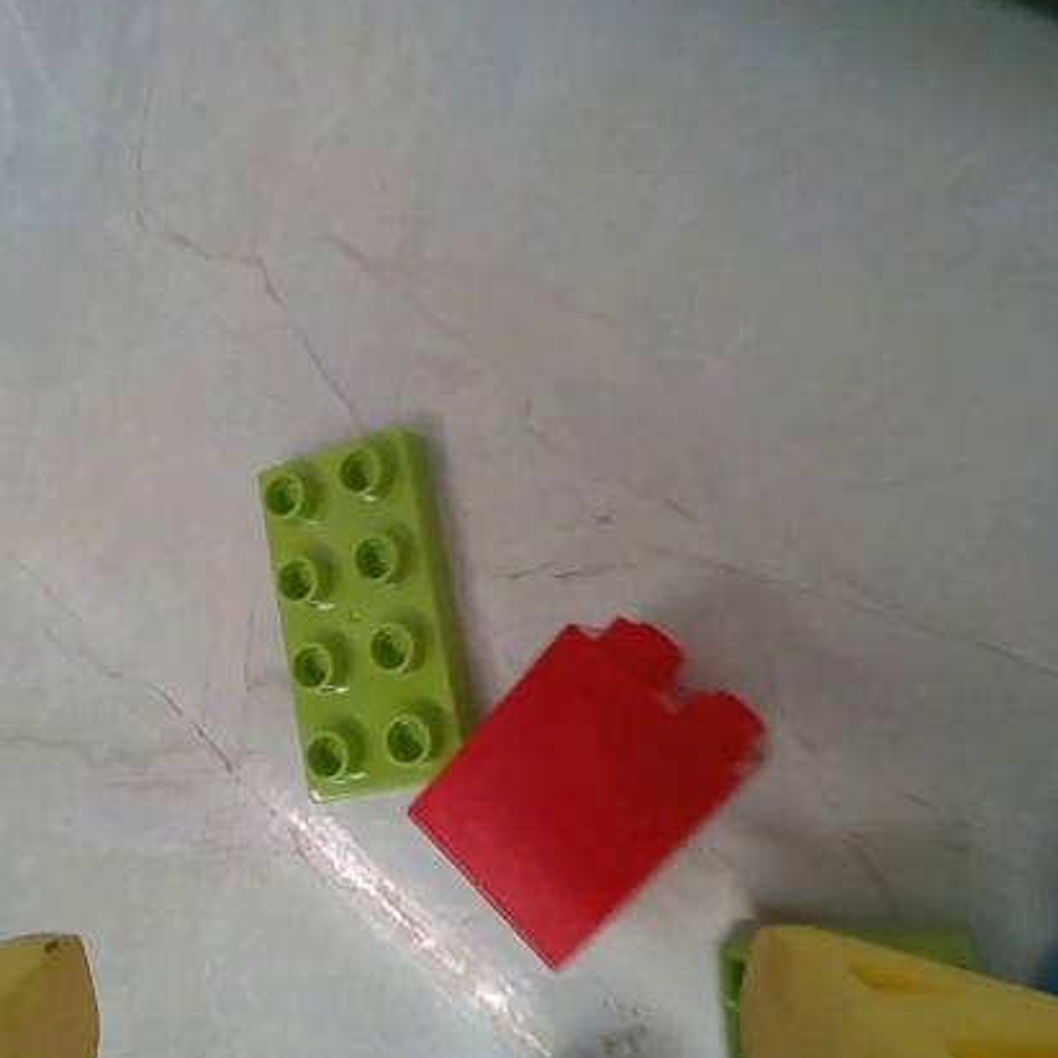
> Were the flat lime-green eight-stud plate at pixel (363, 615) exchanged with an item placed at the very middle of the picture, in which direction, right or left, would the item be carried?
left
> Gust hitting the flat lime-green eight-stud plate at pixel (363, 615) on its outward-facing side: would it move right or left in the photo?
right
